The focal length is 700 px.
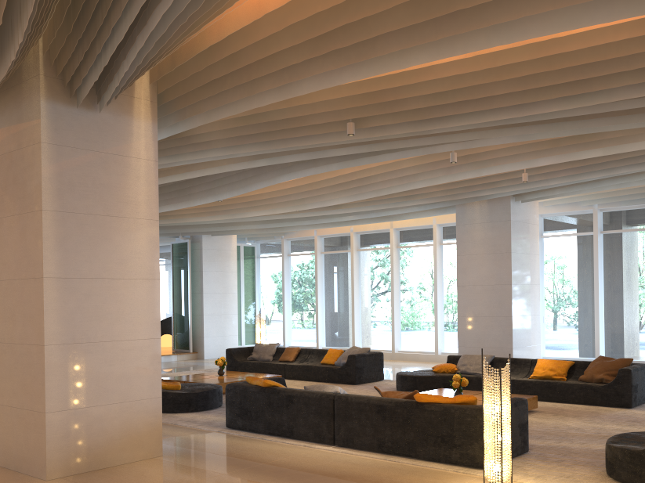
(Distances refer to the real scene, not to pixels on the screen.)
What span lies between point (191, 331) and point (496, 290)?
31.5 feet

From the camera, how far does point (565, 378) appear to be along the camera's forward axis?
412 inches

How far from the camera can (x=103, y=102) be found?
6884 mm

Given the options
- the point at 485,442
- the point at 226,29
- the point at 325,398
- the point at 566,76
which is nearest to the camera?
the point at 485,442

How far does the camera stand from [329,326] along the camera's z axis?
65.8ft

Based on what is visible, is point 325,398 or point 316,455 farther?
point 325,398

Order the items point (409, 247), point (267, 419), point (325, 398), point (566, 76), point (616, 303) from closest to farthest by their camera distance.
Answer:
1. point (566, 76)
2. point (325, 398)
3. point (267, 419)
4. point (616, 303)
5. point (409, 247)

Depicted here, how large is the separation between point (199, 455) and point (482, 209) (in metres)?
8.47

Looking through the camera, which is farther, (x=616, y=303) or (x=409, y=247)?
(x=409, y=247)

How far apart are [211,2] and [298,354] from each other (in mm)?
10495

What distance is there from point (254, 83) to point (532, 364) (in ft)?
23.0

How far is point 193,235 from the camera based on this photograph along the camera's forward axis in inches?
781

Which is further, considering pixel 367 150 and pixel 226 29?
pixel 367 150

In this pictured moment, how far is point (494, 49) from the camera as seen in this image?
6545mm

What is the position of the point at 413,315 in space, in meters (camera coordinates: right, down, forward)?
(2.39, 1.95, 18.07)

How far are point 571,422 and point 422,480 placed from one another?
3.40 meters

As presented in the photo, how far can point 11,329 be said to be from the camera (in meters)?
6.98

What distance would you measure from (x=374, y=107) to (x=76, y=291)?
3.67 m

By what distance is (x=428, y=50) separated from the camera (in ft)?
18.4

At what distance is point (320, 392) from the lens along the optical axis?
7.72 m

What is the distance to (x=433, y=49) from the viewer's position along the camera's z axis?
558 centimetres

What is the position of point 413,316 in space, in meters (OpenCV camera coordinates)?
(2.39, 1.97, 18.06)

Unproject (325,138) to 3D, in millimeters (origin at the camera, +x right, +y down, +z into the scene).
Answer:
(43, -1222, 8412)
